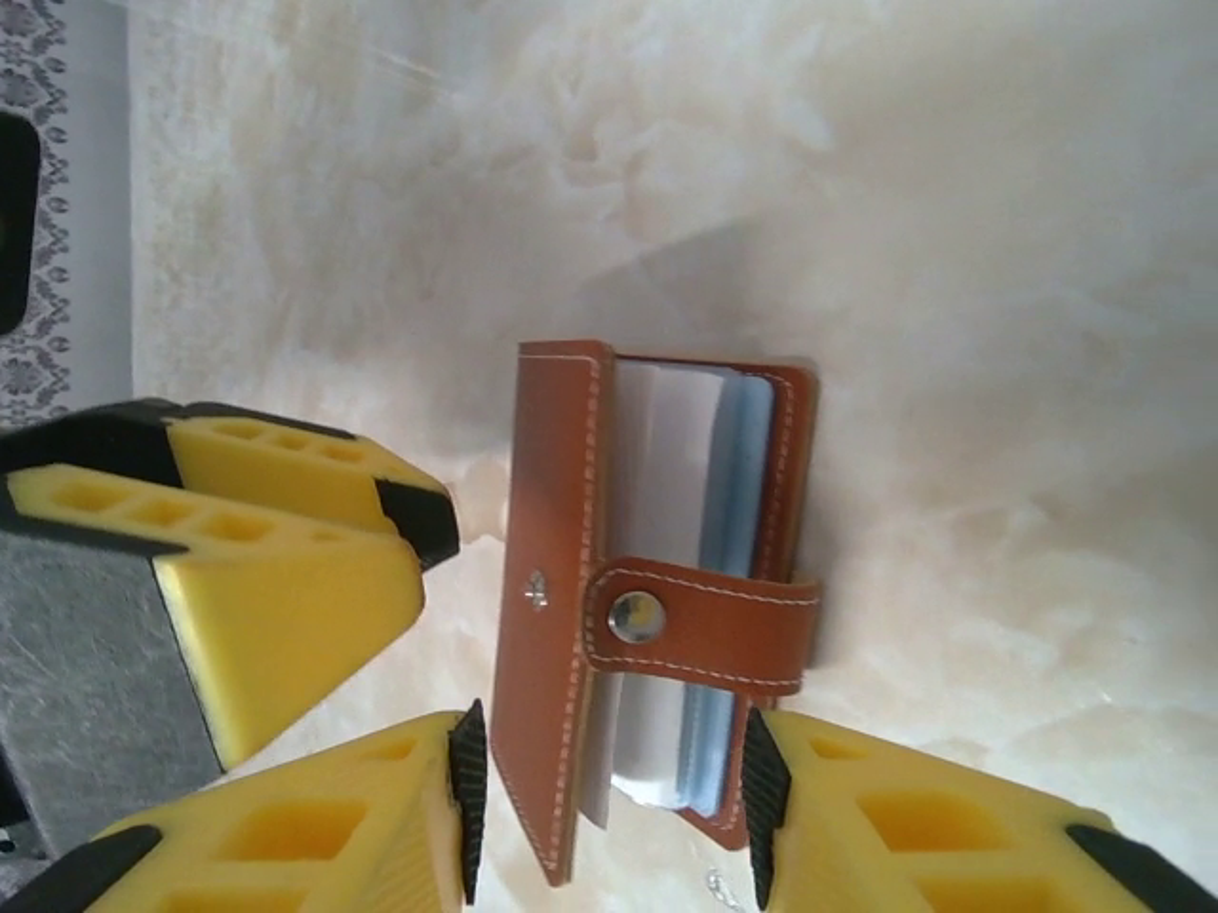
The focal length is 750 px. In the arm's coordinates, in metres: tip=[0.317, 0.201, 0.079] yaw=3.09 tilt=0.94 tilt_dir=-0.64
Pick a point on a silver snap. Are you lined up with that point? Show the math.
Silver snap: at (636, 617)
Spot straight below the gripper: (886, 658)
Error right in the image ≈ -0.027 m
Error up in the image ≈ 0.009 m
Image right, in the arm's axes = (cos(yaw), sin(yaw)) = (cos(3.09), sin(3.09)) = (-0.999, 0.052)
Image up, in the arm's axes = (-sin(yaw), cos(yaw)) = (-0.052, -0.999)
Move = error right * image right + error up * image up = -0.027 * (-0.999, 0.052) + 0.009 * (-0.052, -0.999) = (0.027, -0.010) m
New position = tip + move = (0.317, 0.201) + (0.027, -0.010) = (0.344, 0.191) m
Length of the move = sqrt(0.027^2 + (-0.010)^2) = 0.029 m
Lined up (within 0.02 m)? 0.029 >= 0.02, so no
